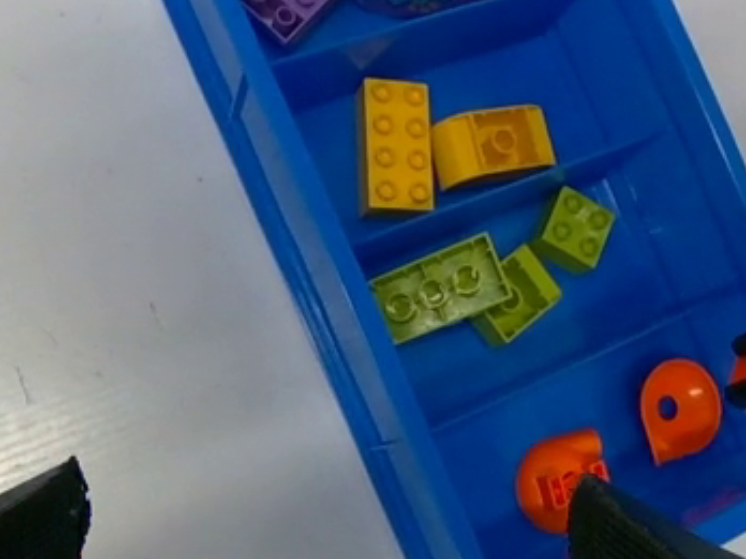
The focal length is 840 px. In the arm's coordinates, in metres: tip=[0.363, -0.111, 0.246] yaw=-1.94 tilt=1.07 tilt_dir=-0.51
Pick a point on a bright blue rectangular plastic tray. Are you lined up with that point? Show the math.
Bright blue rectangular plastic tray: pixel (446, 410)
Where the gripper would land if it went straight down: (209, 510)
Gap right in the image ≈ 0.110 m
Gap up in the image ≈ 0.050 m
Image right, in the arm's axes = (cos(yaw), sin(yaw)) = (cos(-1.94), sin(-1.94)) = (-0.361, -0.933)
Image up, in the arm's axes = (-sin(yaw), cos(yaw)) = (0.933, -0.361)
Move = gap right × image right + gap up × image up = 0.110 × (-0.361, -0.933) + 0.050 × (0.933, -0.361) = (0.007, -0.121) m
Target = tip + move = (0.363, -0.111) + (0.007, -0.121) = (0.370, -0.232) m
Distance to move = √(0.007² + (-0.121)²) = 0.121 m
Lined up (within 0.02 m)? 0.121 ≥ 0.02, so no
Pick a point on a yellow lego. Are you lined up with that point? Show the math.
Yellow lego: pixel (393, 110)
Where the gripper would land if it went straight down: (209, 510)
Gap right in the image ≈ 0.075 m
Gap up in the image ≈ 0.189 m
Image right, in the arm's axes = (cos(yaw), sin(yaw)) = (cos(-1.94), sin(-1.94)) = (-0.361, -0.933)
Image up, in the arm's axes = (-sin(yaw), cos(yaw)) = (0.933, -0.361)
Move = gap right × image right + gap up × image up = 0.075 × (-0.361, -0.933) + 0.189 × (0.933, -0.361) = (0.149, -0.138) m
Target = tip + move = (0.363, -0.111) + (0.149, -0.138) = (0.512, -0.249) m
Distance to move = √(0.149² + (-0.138)²) = 0.203 m
Lined up (within 0.02 m)? 0.203 ≥ 0.02, so no
